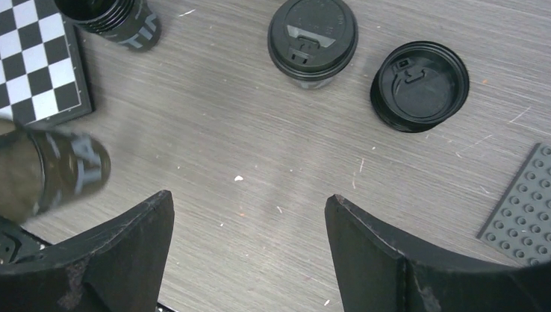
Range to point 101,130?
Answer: 43.9 cm.
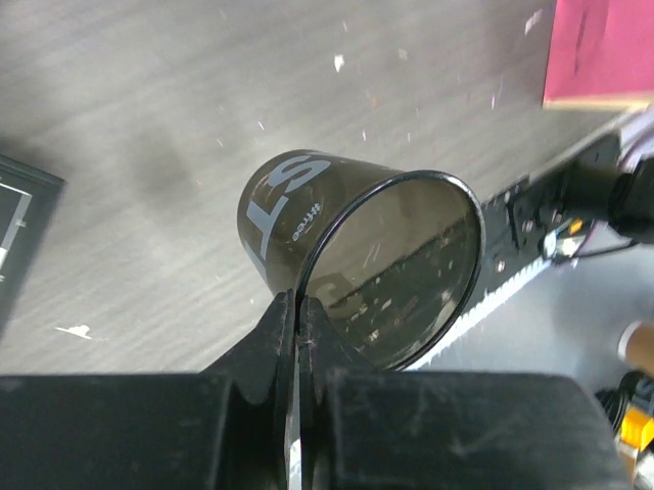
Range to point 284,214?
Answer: 16.5 cm.
